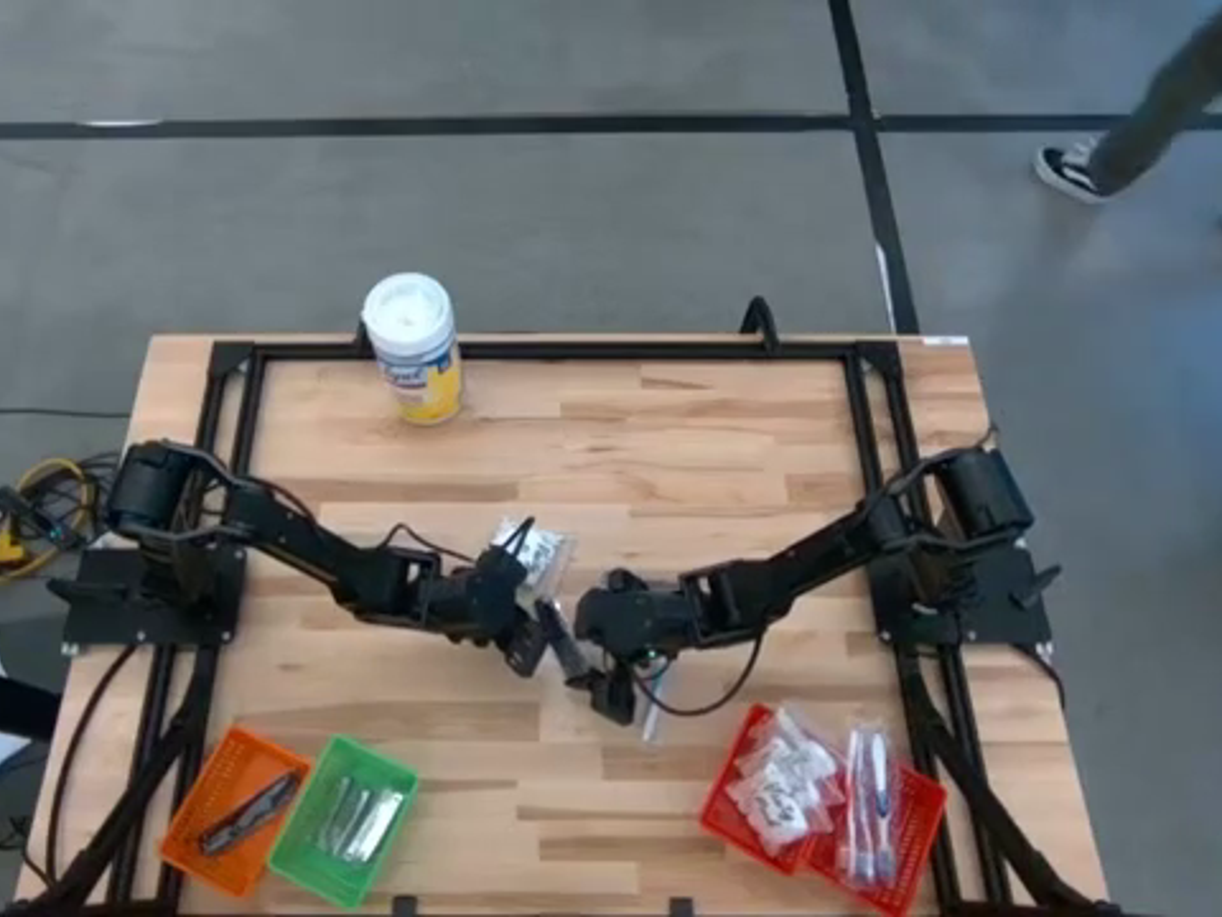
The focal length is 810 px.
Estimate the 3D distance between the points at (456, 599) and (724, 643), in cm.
27.3
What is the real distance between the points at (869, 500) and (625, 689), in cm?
34.7
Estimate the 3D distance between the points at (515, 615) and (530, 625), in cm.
3.6
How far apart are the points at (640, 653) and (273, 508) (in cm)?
42.7
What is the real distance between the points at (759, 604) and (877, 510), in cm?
15.5
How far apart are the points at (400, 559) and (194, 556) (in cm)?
24.6
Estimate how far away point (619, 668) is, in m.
0.911
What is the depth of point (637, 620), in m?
0.806
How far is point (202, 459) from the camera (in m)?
0.719
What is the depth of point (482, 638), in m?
0.942
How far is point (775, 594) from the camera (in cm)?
78.2
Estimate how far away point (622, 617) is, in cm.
81.9
